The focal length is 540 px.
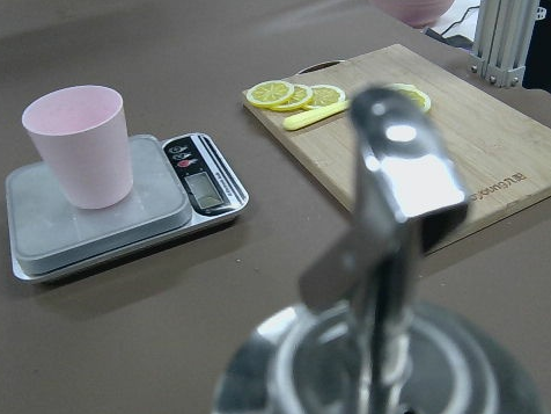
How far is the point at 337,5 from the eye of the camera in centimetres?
90.6

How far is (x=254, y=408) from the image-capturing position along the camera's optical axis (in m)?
0.162

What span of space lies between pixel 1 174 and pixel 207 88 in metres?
0.265

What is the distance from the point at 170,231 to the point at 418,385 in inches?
13.36

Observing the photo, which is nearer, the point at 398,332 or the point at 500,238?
the point at 398,332

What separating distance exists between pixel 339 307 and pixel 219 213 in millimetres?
326

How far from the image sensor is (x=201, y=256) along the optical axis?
18.41 inches

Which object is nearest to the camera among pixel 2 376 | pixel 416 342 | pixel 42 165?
pixel 416 342

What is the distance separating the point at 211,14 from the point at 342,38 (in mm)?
249

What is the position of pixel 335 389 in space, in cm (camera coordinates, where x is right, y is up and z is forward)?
(1.7, -5.2, 15.1)

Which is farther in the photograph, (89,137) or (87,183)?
(87,183)

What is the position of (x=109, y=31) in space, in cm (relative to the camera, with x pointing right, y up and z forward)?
(-26.8, 28.3, 88.8)

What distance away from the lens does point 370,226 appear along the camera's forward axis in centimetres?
11.5

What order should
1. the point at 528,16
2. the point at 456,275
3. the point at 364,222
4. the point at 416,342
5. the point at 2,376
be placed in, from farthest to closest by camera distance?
the point at 528,16, the point at 456,275, the point at 2,376, the point at 416,342, the point at 364,222

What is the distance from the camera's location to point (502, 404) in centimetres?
16.3

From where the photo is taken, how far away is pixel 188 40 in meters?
0.835

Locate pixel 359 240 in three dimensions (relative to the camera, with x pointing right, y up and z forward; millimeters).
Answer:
(19, -8, 121)

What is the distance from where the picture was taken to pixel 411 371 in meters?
0.156

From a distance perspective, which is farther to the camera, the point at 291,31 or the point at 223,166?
the point at 291,31

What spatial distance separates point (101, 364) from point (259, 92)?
36.8 cm

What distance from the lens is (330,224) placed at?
486mm

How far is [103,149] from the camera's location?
424 millimetres

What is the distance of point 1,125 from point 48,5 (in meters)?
0.439
